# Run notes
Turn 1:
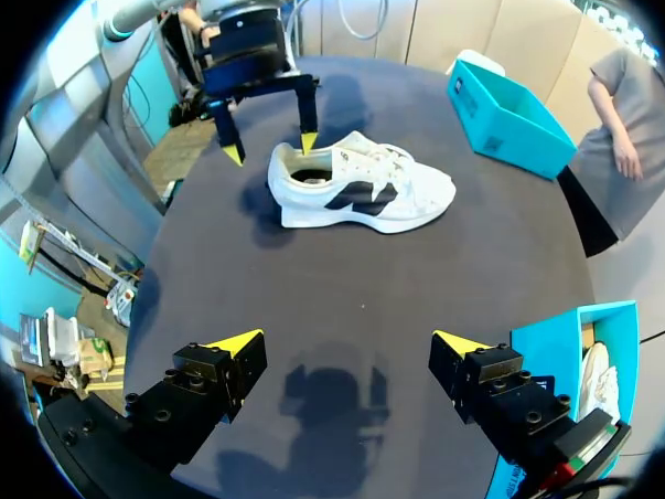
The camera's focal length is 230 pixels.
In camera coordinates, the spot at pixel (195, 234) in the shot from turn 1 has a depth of 35.9 centimetres.
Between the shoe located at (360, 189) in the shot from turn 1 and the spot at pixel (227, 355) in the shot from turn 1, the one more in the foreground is the spot at pixel (227, 355) in the shot from turn 1.
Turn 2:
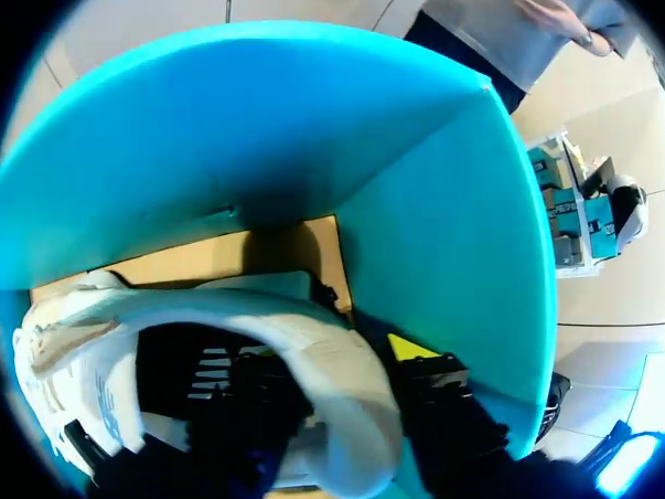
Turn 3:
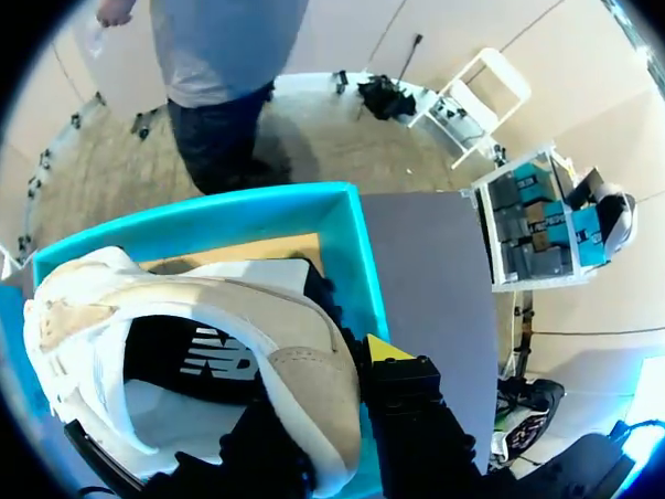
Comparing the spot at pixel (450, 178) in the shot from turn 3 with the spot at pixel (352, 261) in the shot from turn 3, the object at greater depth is the spot at pixel (450, 178) in the shot from turn 3.
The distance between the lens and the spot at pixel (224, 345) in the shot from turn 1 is 8.9 centimetres.
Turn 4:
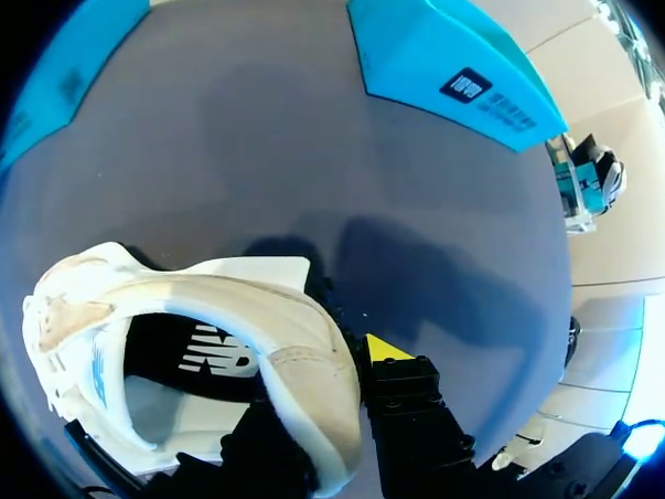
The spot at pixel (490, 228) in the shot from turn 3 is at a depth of 131.6 centimetres.
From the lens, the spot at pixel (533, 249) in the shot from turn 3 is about 99.5 centimetres away.
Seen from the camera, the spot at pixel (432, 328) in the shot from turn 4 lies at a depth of 22.1 centimetres.
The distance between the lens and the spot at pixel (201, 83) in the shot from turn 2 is 2.8 centimetres.
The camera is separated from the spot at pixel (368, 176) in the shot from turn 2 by 9.9 centimetres.
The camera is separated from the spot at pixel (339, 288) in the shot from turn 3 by 24.0 centimetres.
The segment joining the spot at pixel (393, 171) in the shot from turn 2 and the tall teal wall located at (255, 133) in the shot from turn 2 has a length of 5.7 centimetres.
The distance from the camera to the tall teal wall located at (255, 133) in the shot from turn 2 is 5.0 centimetres.
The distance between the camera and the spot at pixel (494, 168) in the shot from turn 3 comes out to 161.6 centimetres.
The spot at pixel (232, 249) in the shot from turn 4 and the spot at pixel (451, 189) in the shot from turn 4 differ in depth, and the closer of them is the spot at pixel (232, 249) in the shot from turn 4.
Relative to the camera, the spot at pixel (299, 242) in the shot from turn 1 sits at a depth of 34.7 centimetres.
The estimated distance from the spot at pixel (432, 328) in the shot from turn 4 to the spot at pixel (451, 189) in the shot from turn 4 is 16.6 centimetres.
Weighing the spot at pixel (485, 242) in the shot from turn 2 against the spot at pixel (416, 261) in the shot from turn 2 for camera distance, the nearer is the spot at pixel (485, 242) in the shot from turn 2.
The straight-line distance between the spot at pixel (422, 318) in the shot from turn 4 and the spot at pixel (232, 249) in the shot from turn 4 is 19.1 centimetres.
